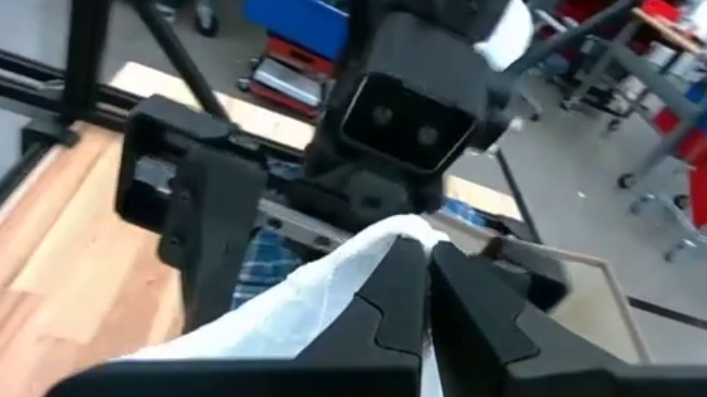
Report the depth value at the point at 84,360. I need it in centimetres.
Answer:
45.1 centimetres
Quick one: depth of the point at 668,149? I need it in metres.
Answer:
3.127 metres
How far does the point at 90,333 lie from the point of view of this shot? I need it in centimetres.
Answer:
47.1 centimetres
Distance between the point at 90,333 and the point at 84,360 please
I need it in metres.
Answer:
0.028 metres
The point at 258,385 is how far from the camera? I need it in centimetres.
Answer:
3.6 centimetres
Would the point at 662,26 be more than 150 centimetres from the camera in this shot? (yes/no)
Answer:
yes
